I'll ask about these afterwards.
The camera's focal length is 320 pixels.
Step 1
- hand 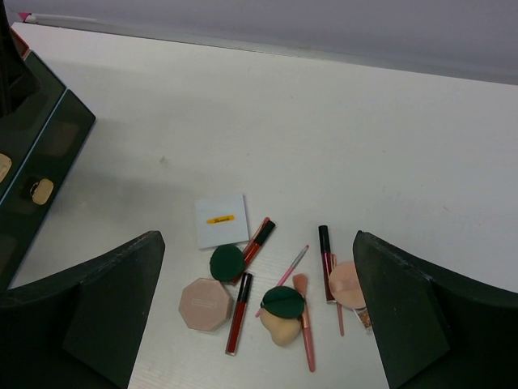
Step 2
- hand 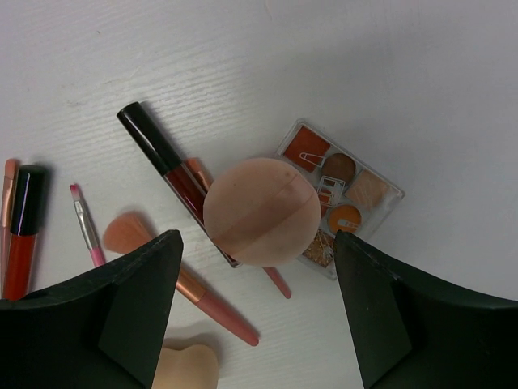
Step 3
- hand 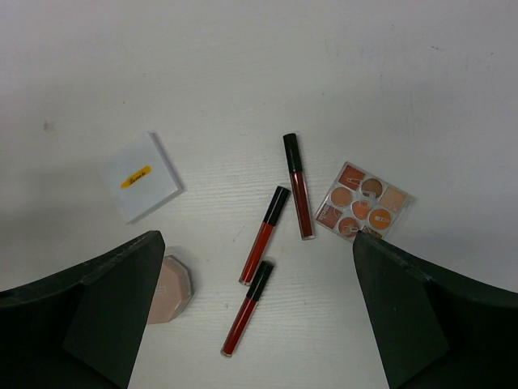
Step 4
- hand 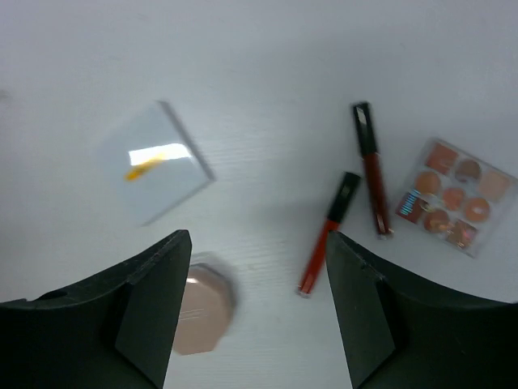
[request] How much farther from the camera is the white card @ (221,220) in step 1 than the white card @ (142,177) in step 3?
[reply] 123mm
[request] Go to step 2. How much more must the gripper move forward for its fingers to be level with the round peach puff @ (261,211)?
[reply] around 15mm
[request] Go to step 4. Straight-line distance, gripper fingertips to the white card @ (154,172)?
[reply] around 137mm
